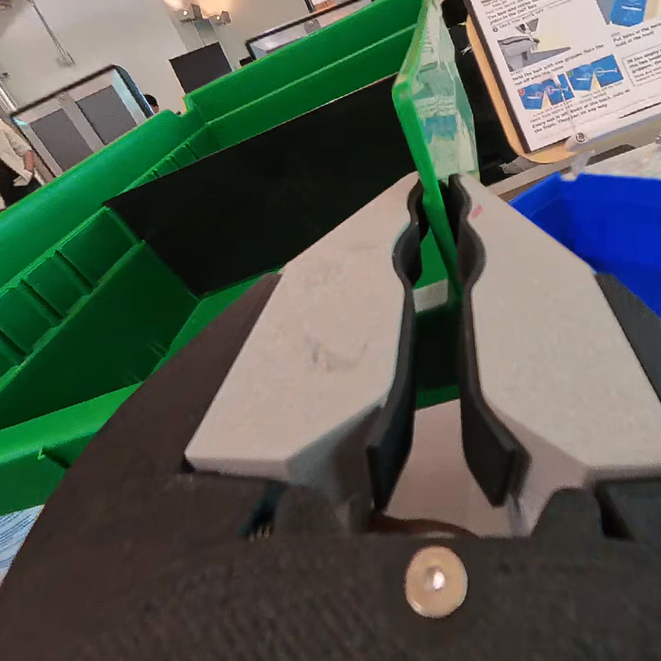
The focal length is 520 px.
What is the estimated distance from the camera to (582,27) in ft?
1.728

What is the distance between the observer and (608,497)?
0.061 metres

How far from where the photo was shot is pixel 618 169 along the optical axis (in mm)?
659

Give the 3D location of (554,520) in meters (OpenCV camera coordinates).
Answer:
(0.025, 0.021, 0.060)

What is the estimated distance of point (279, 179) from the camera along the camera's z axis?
250mm

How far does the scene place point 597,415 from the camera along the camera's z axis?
0.068 m

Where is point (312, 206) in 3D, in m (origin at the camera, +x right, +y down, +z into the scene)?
(-0.008, -0.064, 0.258)

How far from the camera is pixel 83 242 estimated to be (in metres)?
0.253

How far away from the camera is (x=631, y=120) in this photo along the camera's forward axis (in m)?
0.504

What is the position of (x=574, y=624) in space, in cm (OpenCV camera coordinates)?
(2.3, 2.6, 5.0)

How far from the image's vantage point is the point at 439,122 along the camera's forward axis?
5.32 inches

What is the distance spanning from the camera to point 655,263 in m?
0.448
